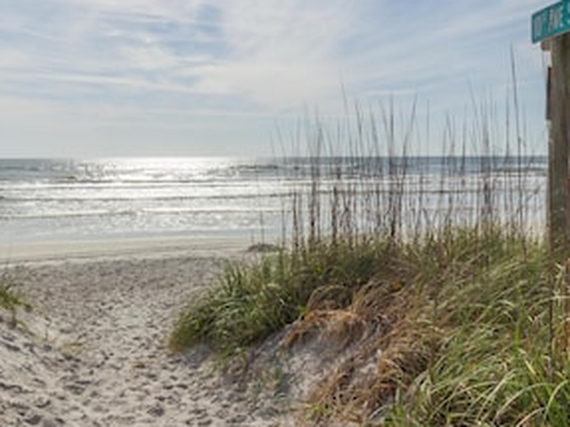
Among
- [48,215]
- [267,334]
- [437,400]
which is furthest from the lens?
[48,215]

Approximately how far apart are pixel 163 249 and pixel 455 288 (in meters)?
10.9

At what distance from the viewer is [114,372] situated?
5.58 meters

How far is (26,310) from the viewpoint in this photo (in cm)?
694

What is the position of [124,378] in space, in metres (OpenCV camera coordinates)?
(-1.34, 1.37, 5.42)

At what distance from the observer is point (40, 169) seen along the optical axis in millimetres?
47343

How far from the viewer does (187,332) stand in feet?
19.9

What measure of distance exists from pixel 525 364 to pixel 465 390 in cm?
27

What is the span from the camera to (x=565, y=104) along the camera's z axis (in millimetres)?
4107

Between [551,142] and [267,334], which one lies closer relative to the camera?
[551,142]

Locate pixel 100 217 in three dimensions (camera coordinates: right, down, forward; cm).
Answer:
(-586, 14, 2066)

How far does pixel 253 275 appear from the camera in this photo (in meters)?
6.16

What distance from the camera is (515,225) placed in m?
4.80

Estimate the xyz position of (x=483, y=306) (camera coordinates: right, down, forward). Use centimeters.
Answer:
(109, 52, 368)

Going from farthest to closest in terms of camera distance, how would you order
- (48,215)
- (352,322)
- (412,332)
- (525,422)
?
(48,215) → (352,322) → (412,332) → (525,422)

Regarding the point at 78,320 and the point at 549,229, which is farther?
the point at 78,320

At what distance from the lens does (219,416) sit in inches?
179

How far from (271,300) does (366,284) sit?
0.94 metres

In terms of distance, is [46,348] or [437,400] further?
[46,348]

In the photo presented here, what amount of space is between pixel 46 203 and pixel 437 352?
2289 centimetres

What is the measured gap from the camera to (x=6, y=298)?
6676 mm

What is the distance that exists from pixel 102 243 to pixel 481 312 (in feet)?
41.6

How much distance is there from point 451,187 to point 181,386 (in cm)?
267
